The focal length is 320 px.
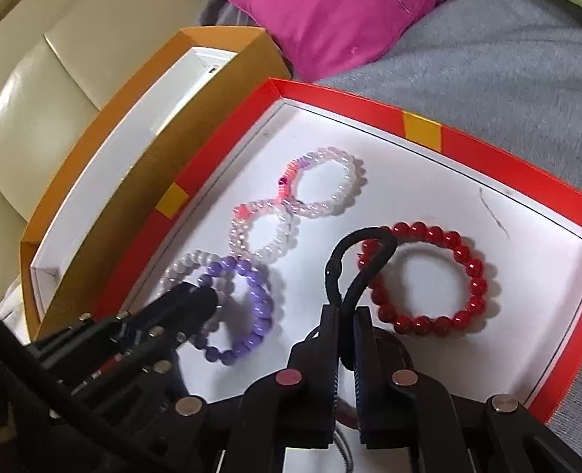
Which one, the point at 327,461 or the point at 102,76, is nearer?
the point at 327,461

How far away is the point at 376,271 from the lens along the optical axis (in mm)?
123

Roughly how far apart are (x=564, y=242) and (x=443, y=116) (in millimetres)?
117

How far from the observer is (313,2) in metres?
0.229

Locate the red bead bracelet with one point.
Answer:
[441,280]

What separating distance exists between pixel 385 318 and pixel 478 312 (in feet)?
0.142

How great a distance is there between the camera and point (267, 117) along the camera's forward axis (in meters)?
0.255

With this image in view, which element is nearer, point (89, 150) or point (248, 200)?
point (248, 200)

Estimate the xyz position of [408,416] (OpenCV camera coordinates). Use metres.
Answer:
(0.026, 0.043, 0.064)

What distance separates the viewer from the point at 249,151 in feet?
0.822

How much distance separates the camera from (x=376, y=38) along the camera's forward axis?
23.8 cm

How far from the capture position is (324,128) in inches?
8.74

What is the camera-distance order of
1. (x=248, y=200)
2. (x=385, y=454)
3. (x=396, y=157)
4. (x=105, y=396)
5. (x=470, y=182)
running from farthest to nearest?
(x=248, y=200)
(x=396, y=157)
(x=470, y=182)
(x=385, y=454)
(x=105, y=396)

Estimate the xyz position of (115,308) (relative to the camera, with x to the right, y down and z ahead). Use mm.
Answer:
(-152, 61, 243)

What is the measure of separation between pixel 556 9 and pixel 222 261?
38.2cm

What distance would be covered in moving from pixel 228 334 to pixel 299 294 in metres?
0.051

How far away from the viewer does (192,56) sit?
1.078 feet

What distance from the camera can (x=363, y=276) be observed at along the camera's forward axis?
0.122 m
